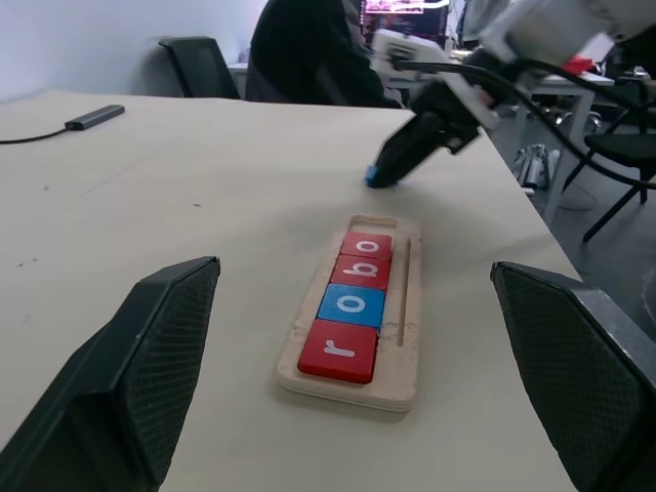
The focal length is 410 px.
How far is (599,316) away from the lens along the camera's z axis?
0.223ft

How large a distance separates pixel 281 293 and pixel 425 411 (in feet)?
0.36

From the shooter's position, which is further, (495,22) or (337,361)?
(495,22)

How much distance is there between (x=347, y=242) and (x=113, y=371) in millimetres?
232

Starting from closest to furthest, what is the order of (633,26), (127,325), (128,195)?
(127,325) → (633,26) → (128,195)

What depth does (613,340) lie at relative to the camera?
6.4 cm

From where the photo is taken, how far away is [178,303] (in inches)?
2.96

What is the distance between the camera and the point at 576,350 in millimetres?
71

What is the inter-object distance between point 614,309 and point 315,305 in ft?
0.55

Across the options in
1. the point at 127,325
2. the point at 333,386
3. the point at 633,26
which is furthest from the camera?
the point at 633,26

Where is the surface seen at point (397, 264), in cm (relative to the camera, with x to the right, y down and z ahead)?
(4.5, 1.1, 26.6)

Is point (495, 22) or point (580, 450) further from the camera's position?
point (495, 22)

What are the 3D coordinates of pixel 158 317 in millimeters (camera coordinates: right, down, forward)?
(-28, 12, 67)

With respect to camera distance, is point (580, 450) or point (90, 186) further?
point (90, 186)

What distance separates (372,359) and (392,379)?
13 mm

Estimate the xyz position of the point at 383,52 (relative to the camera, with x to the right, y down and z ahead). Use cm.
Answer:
(4.0, -14.2, 29.1)

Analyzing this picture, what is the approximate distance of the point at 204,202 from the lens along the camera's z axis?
0.36 meters

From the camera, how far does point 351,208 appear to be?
35.7cm

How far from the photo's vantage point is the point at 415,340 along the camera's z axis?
203 mm

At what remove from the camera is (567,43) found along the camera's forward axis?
28.5cm

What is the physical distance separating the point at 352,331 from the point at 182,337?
0.444ft

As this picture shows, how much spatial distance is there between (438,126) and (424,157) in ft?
0.12

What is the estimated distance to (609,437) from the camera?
2.49 inches
